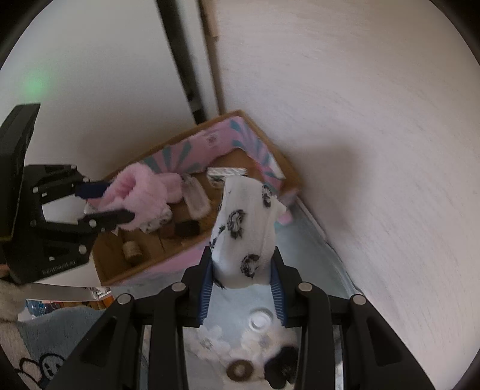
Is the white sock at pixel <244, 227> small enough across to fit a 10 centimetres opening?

Yes

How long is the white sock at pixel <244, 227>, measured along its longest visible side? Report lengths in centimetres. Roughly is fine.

About 7 centimetres.

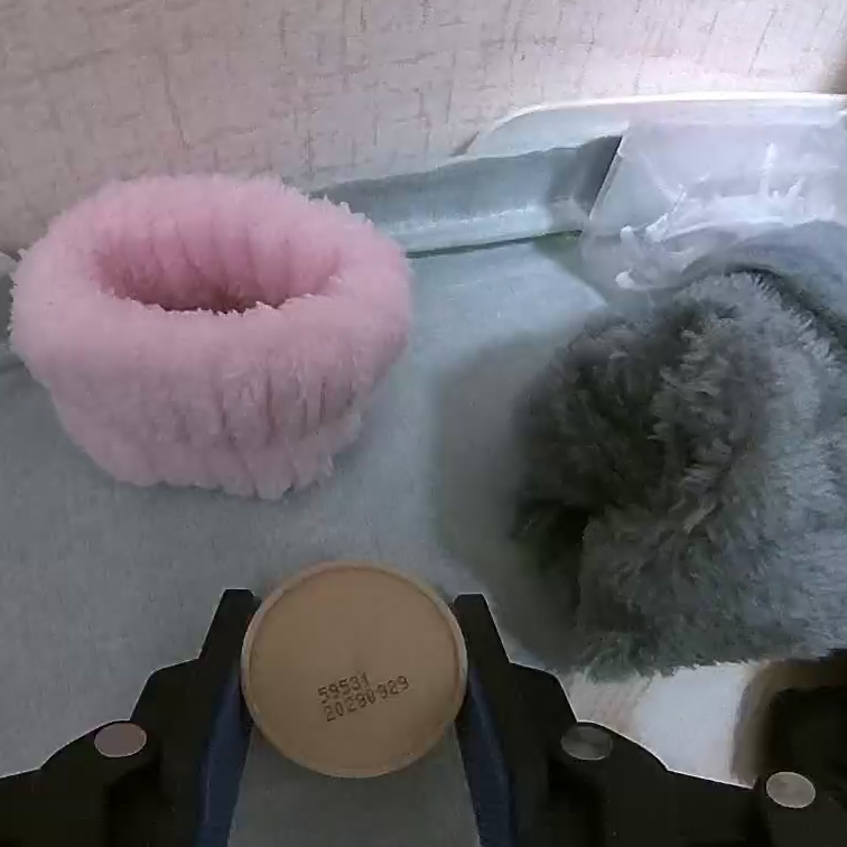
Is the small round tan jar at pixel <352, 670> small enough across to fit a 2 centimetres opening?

No

